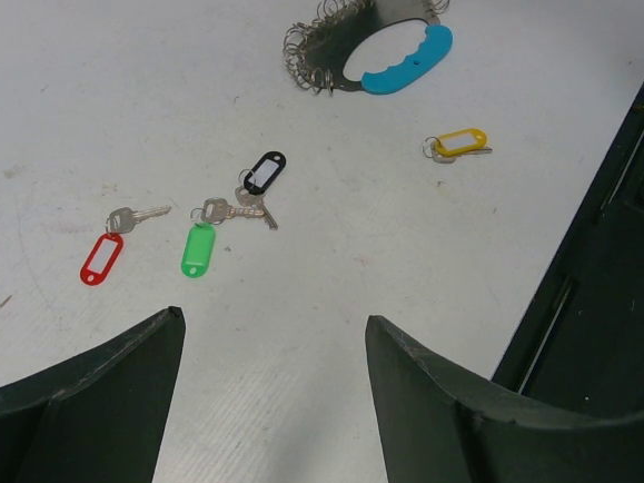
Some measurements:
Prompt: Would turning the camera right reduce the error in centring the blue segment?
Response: yes

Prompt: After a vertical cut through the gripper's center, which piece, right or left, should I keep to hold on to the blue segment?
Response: right

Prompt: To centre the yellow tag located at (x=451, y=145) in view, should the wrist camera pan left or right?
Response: right

